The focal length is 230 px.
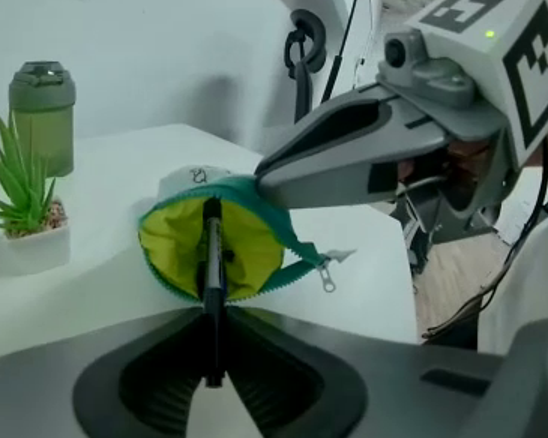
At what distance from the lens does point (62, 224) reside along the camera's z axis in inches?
4.70

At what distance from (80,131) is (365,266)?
611 millimetres

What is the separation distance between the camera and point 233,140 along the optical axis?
1.040 meters

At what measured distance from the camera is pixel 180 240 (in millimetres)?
137

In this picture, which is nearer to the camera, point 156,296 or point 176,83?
point 156,296

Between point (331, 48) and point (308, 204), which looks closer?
point (308, 204)

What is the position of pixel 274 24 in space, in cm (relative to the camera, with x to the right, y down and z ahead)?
(5.0, -88.2, 84.3)

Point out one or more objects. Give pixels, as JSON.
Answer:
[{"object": "black pen", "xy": [210, 273]}]

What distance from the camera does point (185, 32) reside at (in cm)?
48.2

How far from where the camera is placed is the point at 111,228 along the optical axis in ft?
0.635

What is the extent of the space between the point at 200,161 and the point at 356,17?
1274mm

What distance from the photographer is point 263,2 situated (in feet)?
2.288

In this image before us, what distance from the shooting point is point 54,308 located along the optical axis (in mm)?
111

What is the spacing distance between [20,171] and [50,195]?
3.1cm

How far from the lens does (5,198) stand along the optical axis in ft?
0.480

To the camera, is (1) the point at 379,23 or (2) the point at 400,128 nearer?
(2) the point at 400,128

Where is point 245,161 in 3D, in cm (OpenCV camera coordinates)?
(-5.7, -12.2, 46.4)

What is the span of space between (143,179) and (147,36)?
42.0cm
